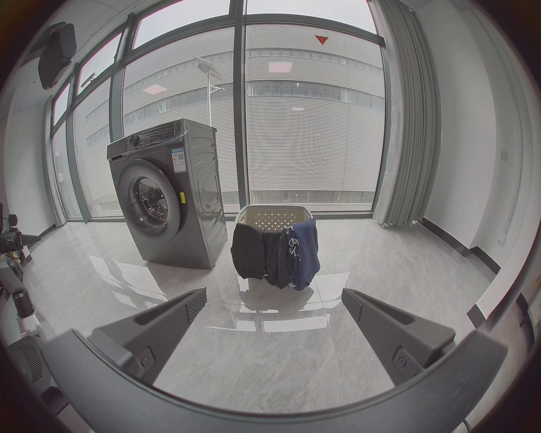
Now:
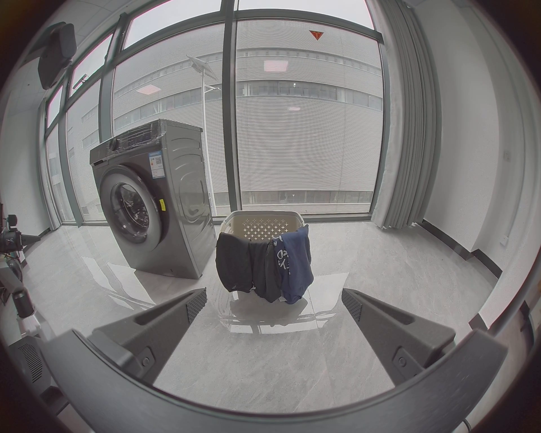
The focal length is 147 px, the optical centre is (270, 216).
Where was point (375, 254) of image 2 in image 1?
[377, 248]
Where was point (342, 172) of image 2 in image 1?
[345, 171]
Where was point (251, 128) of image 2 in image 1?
[256, 127]
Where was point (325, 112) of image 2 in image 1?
[329, 114]
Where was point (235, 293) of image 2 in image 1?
[246, 282]
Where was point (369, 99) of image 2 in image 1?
[371, 100]
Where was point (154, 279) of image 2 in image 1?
[167, 271]
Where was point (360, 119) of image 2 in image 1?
[362, 121]
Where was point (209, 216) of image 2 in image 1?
[221, 212]
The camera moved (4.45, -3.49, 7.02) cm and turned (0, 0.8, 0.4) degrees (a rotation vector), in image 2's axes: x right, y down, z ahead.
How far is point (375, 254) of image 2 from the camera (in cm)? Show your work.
In image 1: (377, 248)
Lens distortion: too large to triangulate
Depth by eye ≈ 92.8 cm
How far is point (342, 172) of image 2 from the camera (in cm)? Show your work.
In image 1: (345, 171)
Lens distortion: too large to triangulate
Depth by eye ≈ 130.0 cm
